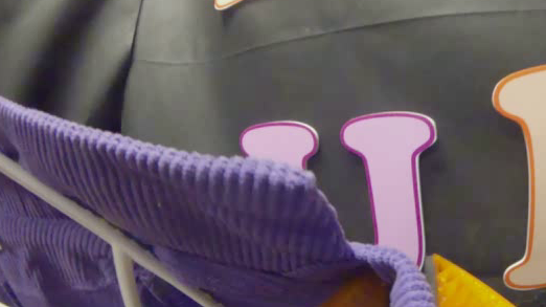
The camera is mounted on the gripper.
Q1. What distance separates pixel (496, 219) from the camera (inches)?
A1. approximately 12 in

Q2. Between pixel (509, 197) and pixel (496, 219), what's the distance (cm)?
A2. approximately 3 cm

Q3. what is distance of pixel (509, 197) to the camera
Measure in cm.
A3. approximately 30 cm

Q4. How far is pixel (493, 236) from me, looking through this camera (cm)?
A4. approximately 31 cm

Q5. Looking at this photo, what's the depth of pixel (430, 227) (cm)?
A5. approximately 36 cm

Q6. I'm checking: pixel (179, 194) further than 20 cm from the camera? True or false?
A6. false

